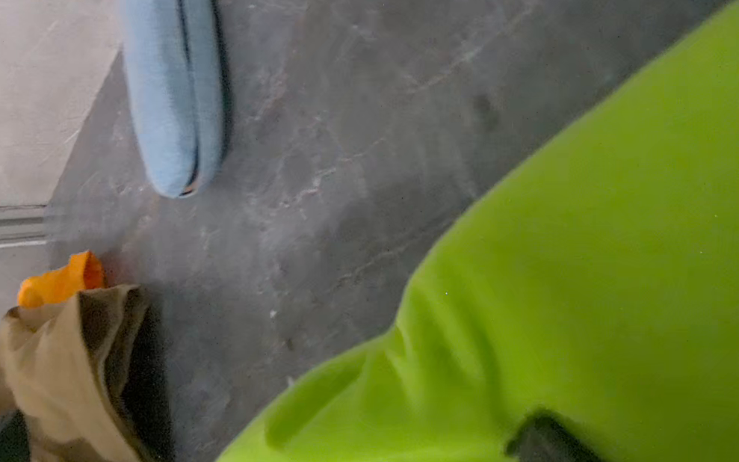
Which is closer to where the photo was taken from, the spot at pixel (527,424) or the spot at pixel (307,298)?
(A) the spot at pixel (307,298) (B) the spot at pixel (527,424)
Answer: (B)
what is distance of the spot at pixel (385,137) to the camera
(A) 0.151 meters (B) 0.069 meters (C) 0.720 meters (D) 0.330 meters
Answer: (A)
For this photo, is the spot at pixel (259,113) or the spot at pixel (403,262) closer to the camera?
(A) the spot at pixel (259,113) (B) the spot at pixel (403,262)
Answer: (B)
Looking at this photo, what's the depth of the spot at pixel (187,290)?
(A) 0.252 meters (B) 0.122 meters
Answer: (A)
